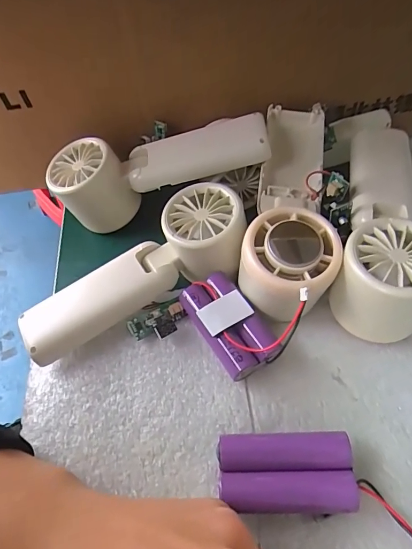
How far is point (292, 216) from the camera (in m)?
0.240
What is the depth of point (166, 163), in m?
0.270
